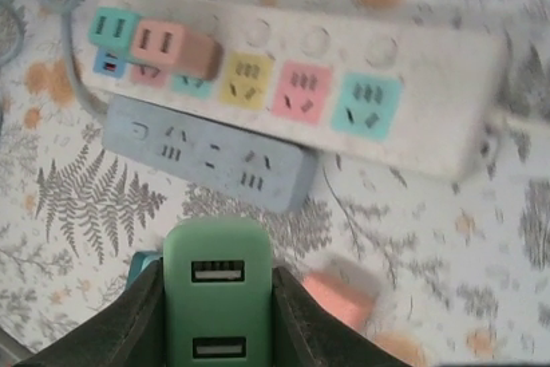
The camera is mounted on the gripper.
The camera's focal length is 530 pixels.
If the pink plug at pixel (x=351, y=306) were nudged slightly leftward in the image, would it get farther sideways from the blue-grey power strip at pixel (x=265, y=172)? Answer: no
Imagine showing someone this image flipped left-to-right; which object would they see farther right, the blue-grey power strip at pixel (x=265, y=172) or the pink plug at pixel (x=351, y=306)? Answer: the blue-grey power strip
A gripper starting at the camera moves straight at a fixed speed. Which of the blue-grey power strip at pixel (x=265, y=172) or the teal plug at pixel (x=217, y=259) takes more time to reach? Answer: the blue-grey power strip
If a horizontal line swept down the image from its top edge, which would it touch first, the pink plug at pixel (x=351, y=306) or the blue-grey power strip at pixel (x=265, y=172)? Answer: the blue-grey power strip
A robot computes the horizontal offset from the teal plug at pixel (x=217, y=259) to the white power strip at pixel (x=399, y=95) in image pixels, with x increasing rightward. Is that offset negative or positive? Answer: positive
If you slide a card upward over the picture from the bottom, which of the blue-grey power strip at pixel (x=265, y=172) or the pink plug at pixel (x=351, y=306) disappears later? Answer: the blue-grey power strip
